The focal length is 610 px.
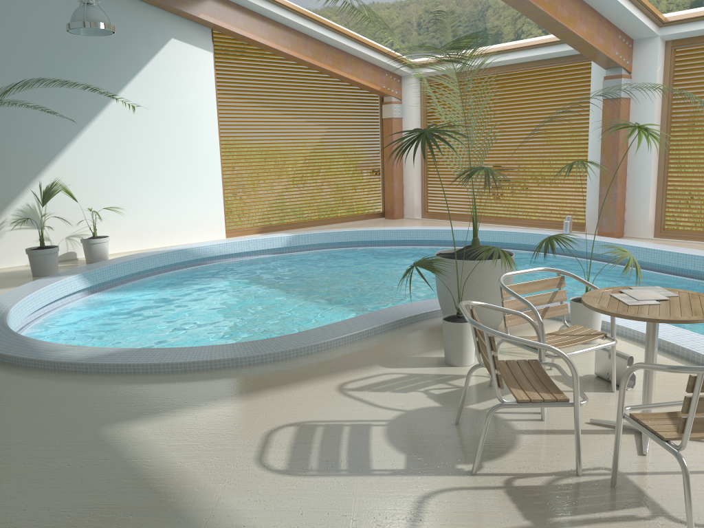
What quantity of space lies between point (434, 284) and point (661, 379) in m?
4.26

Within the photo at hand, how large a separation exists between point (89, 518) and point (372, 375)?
2.04m

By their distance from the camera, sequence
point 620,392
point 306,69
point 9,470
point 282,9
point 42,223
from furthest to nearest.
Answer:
point 306,69
point 282,9
point 42,223
point 9,470
point 620,392

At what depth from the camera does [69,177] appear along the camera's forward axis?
9.27 meters

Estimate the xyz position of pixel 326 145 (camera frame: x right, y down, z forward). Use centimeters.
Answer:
(-53, -252, 1297)

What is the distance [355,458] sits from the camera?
3.08 m

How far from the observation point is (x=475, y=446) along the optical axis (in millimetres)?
3165

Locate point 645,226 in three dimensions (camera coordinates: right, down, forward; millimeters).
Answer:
(4628, -591, 9624)

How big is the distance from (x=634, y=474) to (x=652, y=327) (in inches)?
29.3

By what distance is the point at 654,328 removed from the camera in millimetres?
3128

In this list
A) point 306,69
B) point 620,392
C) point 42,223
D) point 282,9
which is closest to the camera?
point 620,392

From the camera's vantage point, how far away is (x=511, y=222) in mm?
11764

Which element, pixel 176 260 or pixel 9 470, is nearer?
pixel 9 470

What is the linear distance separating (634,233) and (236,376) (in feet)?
25.5

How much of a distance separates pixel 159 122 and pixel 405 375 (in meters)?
7.53

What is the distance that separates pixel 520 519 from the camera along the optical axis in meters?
2.54

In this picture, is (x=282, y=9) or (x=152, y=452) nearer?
(x=152, y=452)

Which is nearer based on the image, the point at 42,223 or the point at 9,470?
the point at 9,470

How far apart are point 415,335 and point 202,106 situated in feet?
23.3

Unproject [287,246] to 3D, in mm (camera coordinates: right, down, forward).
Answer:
(-1151, -314, 10912)

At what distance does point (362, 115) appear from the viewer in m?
13.5

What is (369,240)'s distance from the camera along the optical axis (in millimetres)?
11425

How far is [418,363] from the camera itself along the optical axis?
14.5 feet
